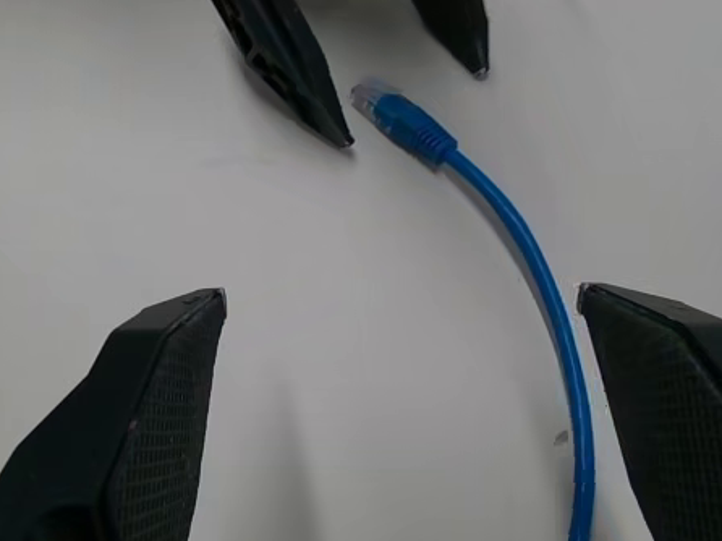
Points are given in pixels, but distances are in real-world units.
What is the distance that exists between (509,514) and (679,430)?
0.317 feet

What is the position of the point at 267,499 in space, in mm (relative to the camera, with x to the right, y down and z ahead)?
(-23, 57, 160)

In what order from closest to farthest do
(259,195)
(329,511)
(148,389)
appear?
(148,389) < (329,511) < (259,195)

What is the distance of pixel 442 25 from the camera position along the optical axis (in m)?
0.234

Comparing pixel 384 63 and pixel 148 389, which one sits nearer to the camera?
pixel 148 389

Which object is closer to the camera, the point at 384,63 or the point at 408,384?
the point at 408,384

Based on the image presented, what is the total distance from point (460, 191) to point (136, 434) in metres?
0.160

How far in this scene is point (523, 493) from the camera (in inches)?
6.53

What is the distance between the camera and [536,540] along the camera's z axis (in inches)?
6.33

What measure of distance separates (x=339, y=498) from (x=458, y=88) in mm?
146

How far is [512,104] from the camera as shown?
0.228 meters

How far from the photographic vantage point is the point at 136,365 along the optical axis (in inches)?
2.83

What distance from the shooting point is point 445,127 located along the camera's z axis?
8.68 inches

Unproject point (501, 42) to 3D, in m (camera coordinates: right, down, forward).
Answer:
(0.053, -0.087, 0.242)

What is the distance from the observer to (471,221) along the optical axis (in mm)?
205

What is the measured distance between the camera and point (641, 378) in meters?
0.086

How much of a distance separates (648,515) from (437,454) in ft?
0.289

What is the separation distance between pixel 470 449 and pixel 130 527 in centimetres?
12.1

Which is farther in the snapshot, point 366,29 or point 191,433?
point 366,29

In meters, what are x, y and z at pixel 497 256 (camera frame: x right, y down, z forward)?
(0.042, -0.004, 0.199)

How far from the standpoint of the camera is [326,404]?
0.172 metres

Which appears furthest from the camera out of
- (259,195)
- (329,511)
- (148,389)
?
(259,195)

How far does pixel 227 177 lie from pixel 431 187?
0.066m
